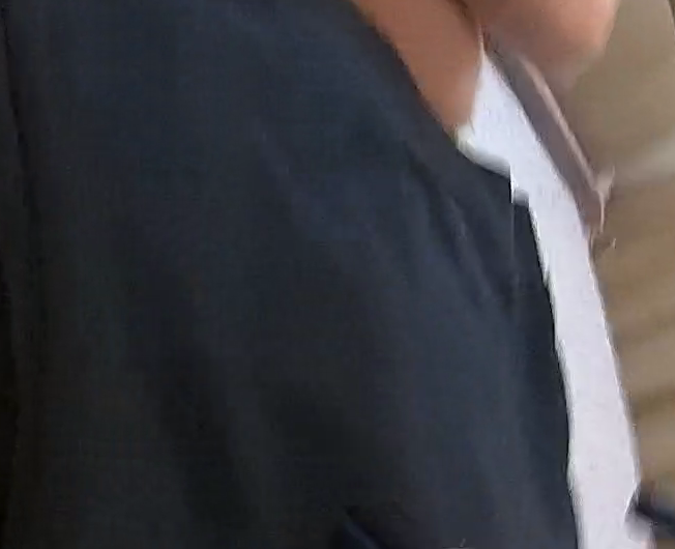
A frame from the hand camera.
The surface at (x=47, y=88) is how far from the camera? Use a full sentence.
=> The range from the camera to the surface at (x=47, y=88) is 6.1in.
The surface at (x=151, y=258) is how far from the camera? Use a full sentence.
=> The range from the camera to the surface at (x=151, y=258) is 6.5in.
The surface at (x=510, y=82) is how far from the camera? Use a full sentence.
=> The range from the camera to the surface at (x=510, y=82) is 49.9in.
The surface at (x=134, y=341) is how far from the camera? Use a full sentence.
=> The range from the camera to the surface at (x=134, y=341) is 6.0in.
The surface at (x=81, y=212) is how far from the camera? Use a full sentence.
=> The range from the camera to the surface at (x=81, y=212) is 6.0in.
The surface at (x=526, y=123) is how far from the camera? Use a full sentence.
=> The range from the camera to the surface at (x=526, y=123) is 51.5in.
